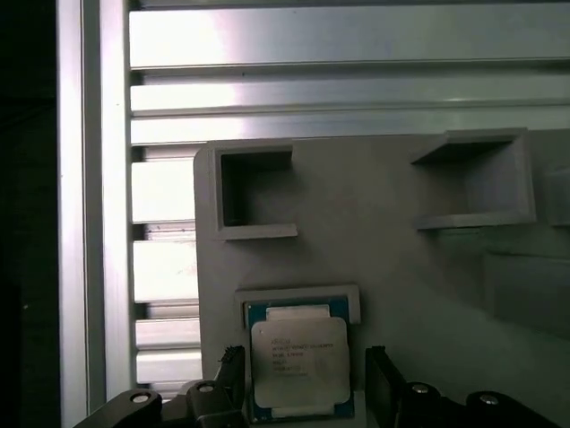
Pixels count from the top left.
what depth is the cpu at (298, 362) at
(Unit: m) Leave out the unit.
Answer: 0.155
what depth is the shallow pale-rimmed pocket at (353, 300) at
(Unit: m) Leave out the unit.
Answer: 0.161
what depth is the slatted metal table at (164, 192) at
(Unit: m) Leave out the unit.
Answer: 0.180
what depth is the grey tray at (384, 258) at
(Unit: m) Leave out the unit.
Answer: 0.175
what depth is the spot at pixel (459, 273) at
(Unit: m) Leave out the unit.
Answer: 0.175
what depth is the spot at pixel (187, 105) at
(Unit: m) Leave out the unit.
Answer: 0.184
